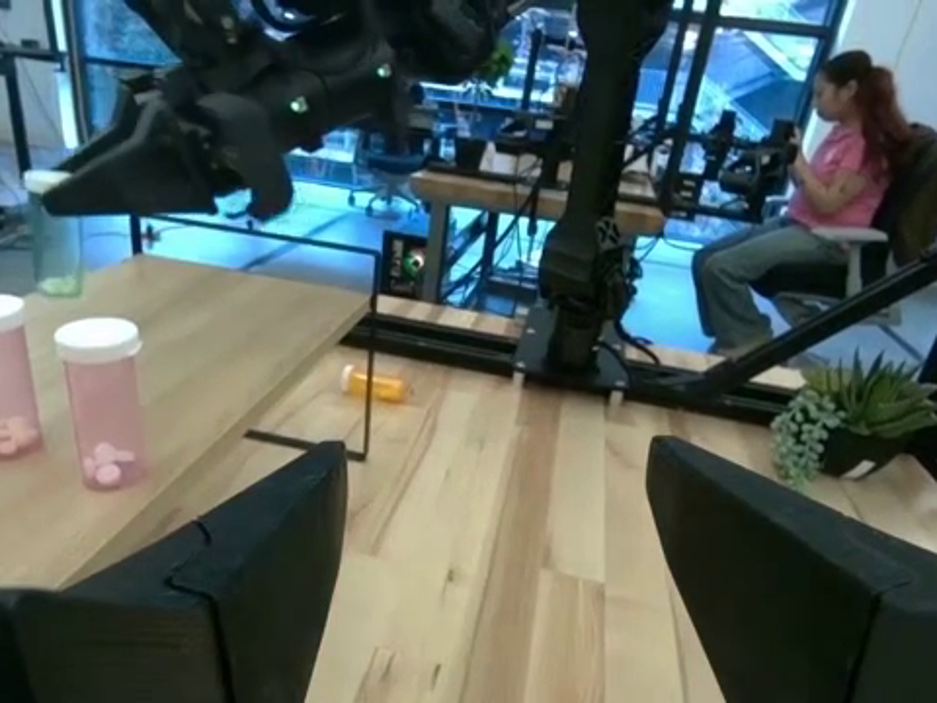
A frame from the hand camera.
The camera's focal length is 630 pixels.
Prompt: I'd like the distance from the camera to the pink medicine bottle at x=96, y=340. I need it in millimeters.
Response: Close to 223 mm.

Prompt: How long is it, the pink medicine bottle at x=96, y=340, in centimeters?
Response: I'd guess 6.4 cm.

